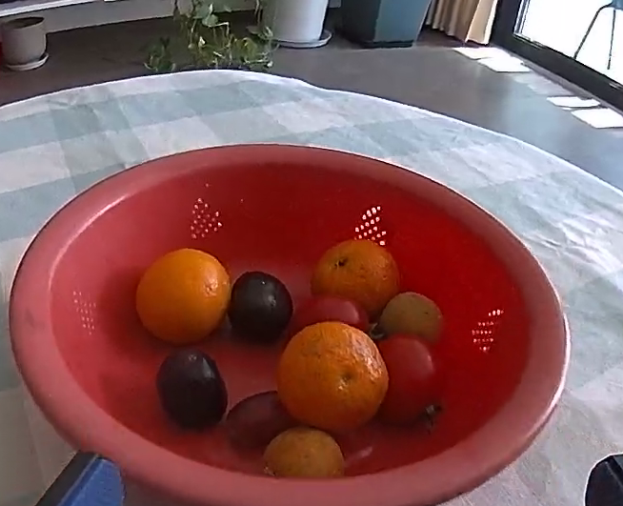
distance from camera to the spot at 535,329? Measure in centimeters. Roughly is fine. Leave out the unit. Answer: 19
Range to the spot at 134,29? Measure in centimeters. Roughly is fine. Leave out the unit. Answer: 210
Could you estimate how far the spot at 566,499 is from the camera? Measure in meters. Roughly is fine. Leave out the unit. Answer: 0.20
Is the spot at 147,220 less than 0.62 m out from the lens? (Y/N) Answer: Y
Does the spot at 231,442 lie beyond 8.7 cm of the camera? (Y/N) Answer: Y
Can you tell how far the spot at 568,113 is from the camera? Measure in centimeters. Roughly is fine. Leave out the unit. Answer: 195
